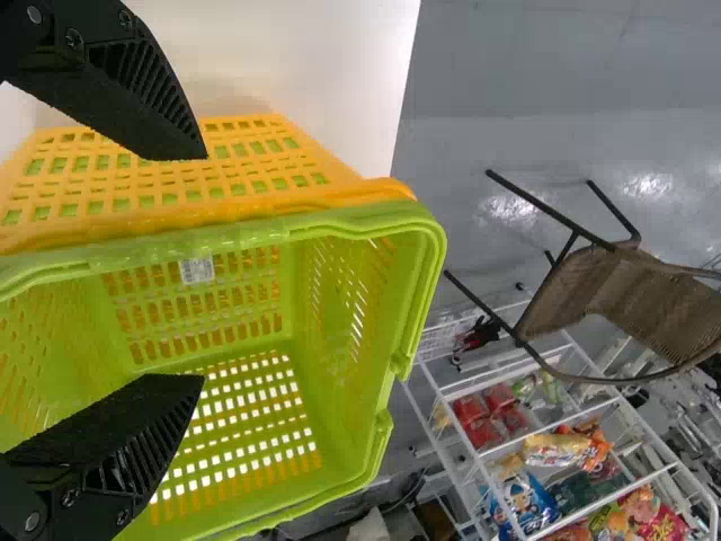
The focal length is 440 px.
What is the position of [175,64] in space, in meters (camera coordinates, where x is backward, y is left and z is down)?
(-0.328, 0.138, -0.150)

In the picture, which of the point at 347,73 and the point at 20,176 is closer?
the point at 20,176

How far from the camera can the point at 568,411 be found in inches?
75.80

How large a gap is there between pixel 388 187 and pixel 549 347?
8.756 feet

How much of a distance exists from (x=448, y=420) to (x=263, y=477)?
4.507ft

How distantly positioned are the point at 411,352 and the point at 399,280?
5.4 cm

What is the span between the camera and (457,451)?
3293 mm

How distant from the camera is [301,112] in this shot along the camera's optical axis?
391 mm

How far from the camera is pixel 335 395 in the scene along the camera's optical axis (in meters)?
0.452

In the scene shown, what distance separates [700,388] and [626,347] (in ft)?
1.696

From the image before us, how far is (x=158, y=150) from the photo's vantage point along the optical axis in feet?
0.573

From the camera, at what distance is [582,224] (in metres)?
2.017

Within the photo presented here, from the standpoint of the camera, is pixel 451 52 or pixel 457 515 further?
pixel 457 515

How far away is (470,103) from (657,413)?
4.070m

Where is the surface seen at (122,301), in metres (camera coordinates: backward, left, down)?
(-0.420, 0.227, 0.034)

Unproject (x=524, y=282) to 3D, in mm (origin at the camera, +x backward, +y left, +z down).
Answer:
(-2160, -806, 79)

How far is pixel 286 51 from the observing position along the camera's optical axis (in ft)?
1.154

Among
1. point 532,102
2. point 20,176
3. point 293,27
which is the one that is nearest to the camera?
point 20,176

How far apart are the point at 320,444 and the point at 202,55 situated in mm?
380

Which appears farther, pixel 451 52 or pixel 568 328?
pixel 568 328

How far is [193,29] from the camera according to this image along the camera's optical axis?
317 millimetres

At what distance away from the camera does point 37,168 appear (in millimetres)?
257

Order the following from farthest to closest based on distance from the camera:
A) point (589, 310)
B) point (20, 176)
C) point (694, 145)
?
point (694, 145) → point (589, 310) → point (20, 176)
